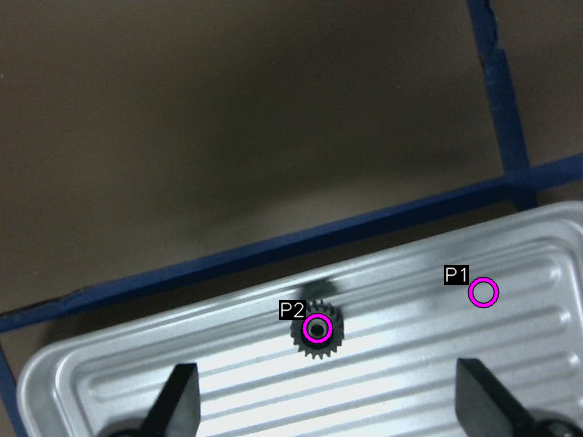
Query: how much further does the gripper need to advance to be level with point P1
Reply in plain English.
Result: 0.6 inches more.
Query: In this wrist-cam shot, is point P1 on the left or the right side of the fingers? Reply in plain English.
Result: Right for point P1.
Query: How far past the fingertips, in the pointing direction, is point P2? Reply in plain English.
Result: Approx. 0.4 inches.
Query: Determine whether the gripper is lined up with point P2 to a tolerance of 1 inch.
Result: Yep
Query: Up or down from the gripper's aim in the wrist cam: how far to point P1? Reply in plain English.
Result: Target offset 1.0 inches up.
